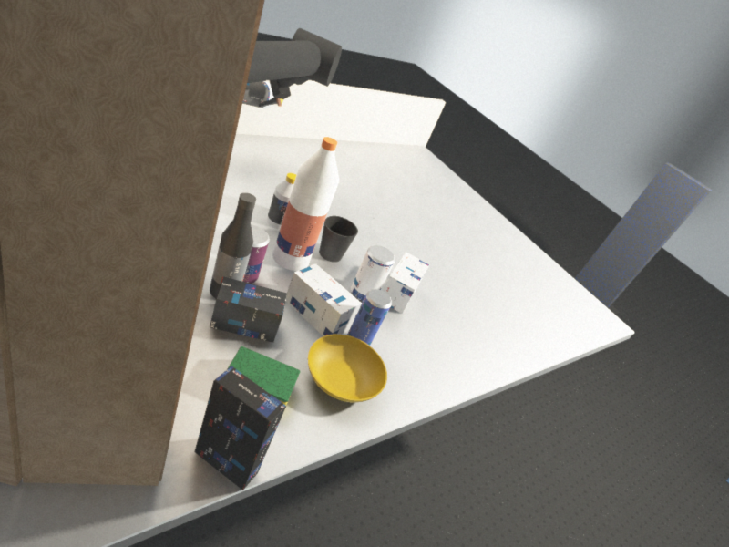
the can located at <373, 271> range from camera:
110.3 cm
lens-to-point at <252, 19> distance:
33.7 cm
closer: the point at <353, 285> or the box located at <248, 309>:
The box located at <248, 309>
dist the can located at <373, 271> to the point at <252, 19>:
78.9 cm
